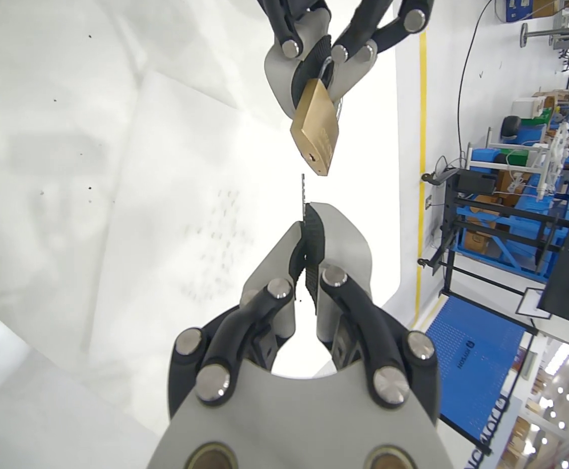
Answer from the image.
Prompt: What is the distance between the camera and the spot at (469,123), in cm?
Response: ~226.4 centimetres

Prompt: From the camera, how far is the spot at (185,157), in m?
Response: ~0.245 metres

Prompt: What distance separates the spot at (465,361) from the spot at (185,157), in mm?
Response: ~3470 millimetres

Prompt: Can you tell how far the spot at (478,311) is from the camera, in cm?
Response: ~282.5 centimetres

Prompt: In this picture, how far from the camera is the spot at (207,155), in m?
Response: ~0.257 metres

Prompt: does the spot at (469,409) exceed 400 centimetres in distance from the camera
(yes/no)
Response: no

